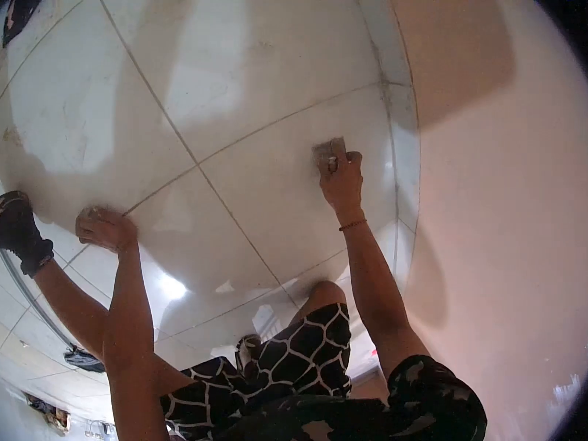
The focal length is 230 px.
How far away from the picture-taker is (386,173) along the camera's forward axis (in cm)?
54.0

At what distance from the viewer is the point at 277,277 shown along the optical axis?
1.953 ft

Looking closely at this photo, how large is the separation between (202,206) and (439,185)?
571 mm

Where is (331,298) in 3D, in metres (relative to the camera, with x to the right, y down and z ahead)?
(0.108, 0.217, 0.604)

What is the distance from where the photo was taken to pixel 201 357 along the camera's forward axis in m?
0.675

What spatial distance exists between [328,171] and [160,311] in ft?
1.954

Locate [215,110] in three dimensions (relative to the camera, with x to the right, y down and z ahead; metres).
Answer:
(-0.120, -0.176, 0.312)

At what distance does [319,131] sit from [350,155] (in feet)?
0.245

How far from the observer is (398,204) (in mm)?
610

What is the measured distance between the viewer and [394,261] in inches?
31.92

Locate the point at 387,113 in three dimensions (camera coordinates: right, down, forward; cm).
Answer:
(21.2, -23.6, 43.1)

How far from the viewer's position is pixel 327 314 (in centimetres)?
55.7

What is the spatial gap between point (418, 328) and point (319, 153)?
860 mm

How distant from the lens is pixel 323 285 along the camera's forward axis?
0.666 m

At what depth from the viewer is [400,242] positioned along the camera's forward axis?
2.314 feet

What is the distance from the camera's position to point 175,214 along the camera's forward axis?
565 millimetres
